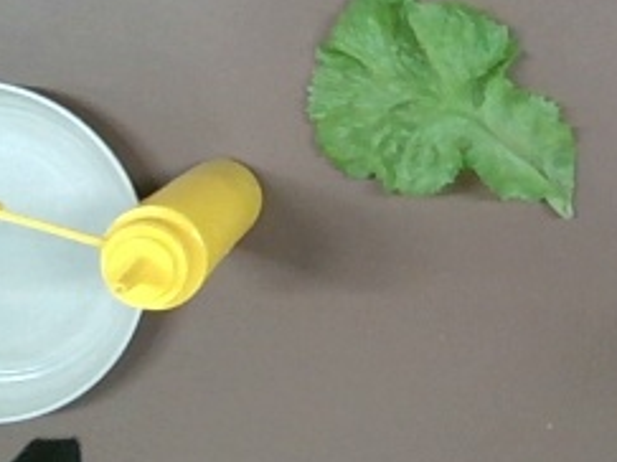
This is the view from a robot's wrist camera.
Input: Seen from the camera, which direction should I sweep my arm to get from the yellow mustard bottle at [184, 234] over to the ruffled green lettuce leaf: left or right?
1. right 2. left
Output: 1
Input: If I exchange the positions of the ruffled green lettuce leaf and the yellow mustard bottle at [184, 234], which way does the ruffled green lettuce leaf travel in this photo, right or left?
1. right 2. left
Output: 2
